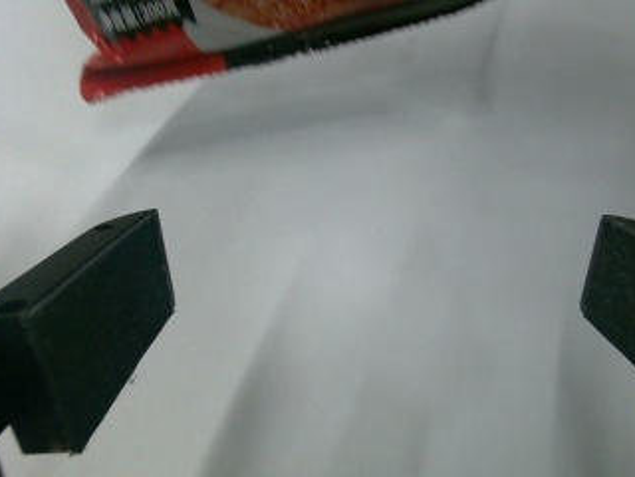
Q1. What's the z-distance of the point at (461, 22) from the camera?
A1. 24.2 cm

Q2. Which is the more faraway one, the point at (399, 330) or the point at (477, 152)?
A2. the point at (477, 152)

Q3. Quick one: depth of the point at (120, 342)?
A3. 7.6 cm

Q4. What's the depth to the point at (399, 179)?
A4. 18.1 cm

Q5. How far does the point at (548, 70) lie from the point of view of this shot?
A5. 21.7 cm

